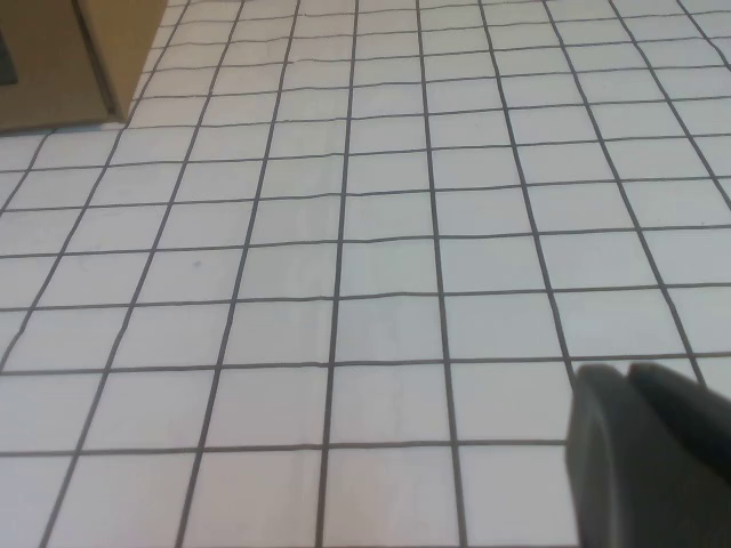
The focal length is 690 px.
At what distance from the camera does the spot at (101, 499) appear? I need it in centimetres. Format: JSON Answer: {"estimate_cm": 24.9}
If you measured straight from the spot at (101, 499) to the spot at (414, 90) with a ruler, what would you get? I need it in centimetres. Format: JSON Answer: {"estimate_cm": 30.5}
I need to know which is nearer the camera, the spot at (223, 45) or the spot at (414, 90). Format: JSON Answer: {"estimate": "spot at (414, 90)"}
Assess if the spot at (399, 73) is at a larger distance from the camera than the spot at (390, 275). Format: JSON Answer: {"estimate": true}
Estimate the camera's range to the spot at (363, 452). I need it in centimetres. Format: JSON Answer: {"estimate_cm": 25.2}
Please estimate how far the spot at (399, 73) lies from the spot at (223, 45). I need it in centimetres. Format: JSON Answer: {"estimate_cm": 14.3}
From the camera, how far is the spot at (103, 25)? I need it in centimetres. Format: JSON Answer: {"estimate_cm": 41.4}
